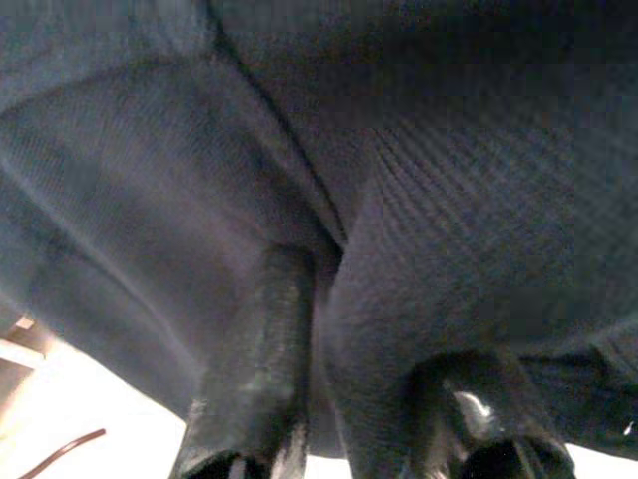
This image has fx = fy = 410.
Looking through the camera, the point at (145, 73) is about 7.2 centimetres away.
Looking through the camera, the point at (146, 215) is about 10.0 centimetres away.
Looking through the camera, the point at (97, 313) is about 13.5 centimetres away.
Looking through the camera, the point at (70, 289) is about 12.9 centimetres away.
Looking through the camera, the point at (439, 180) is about 5.4 centimetres away.
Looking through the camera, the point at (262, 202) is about 8.6 centimetres away.
